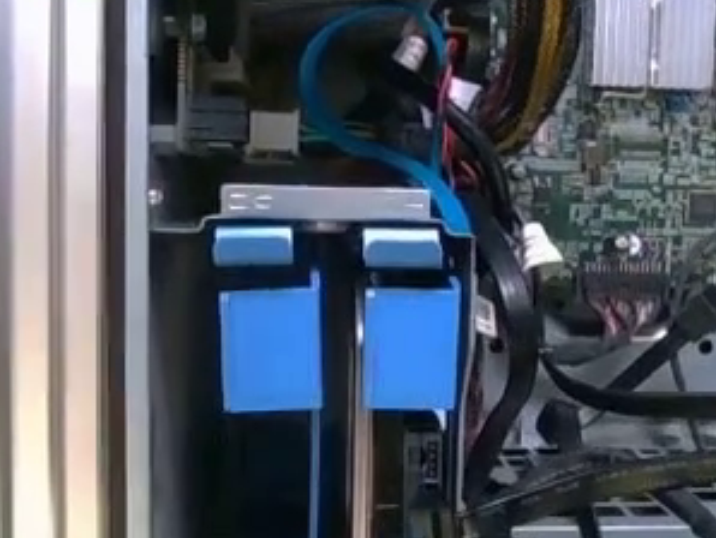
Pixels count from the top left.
Compute the depth of the spot at <284, 488> in camera coordinates.
Answer: ~34.8 cm.
Check whether the distance from the camera to the disk at <397, 447> exceeds 8.9 cm. (Y/N)
Answer: Y.
How far off is the spot at <570, 25> from whoever took this picture?
Answer: ~26.2 cm.
i need the depth for the spot at <630, 416>
Answer: ~34.6 cm.
As seen in the photo, which lies farther from the camera: the spot at <272, 126> or the spot at <27, 505>?
Answer: The spot at <27, 505>.
